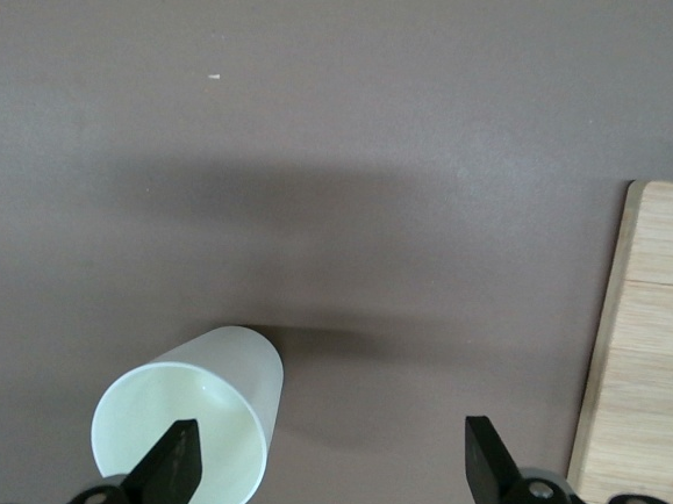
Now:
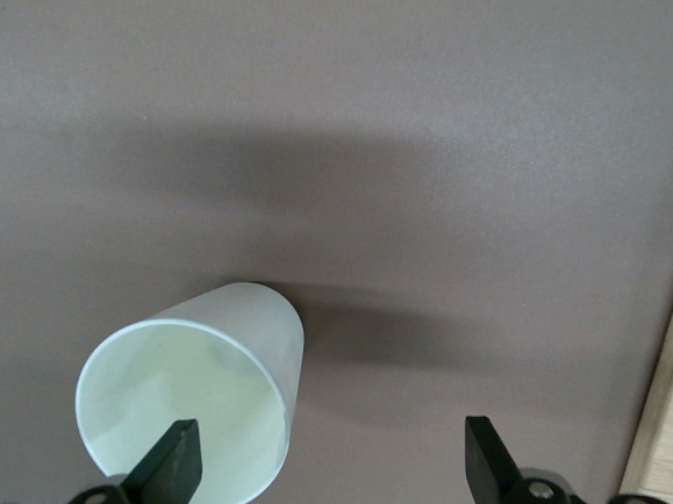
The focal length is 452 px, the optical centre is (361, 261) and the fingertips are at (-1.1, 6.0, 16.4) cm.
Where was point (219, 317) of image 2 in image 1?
[209, 358]
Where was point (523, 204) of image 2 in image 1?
[478, 235]
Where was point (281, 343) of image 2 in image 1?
[262, 379]
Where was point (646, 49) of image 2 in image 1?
[559, 129]
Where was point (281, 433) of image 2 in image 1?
[260, 456]
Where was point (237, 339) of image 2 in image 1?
[224, 377]
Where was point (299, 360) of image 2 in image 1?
[278, 394]
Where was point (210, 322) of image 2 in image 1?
[201, 363]
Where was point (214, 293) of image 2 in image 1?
[205, 336]
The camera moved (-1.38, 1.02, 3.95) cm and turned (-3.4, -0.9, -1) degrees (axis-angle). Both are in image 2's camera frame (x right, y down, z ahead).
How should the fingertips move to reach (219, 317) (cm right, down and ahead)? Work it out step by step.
In image 1: (209, 358)
Lens distortion: small, but the parallax is too slight for a reliable depth
Estimated depth ≈ 15.8 cm
Right of the camera = (x − centre x) × depth ÷ focal length = (219 − 361) × 15.8 ÷ 452 = -5.0 cm
Down from the camera = (y − centre y) × depth ÷ focal length = (317 − 261) × 15.8 ÷ 452 = 2.0 cm
Offset = (right, down, depth) − fingertips = (-5.0, 2.0, 15.8) − (-1.1, 6.0, 16.4) = (-3.9, -4.0, -0.6) cm
Between the fingers? no
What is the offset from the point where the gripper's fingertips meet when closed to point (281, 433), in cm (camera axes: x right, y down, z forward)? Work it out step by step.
In image 1: (260, 456)
Lens distortion: small, but the parallax is too slight for a reliable depth
Estimated depth ≈ 16.4 cm
Right of the camera = (x − centre x) × depth ÷ focal length = (281 − 361) × 16.4 ÷ 452 = -2.9 cm
Down from the camera = (y − centre y) × depth ÷ focal length = (433 − 261) × 16.4 ÷ 452 = 6.2 cm
Offset = (right, down, depth) − fingertips = (-2.9, 6.2, 16.4) − (-1.1, 6.0, 16.4) = (-1.8, 0.2, 0.0) cm
Between the fingers? yes
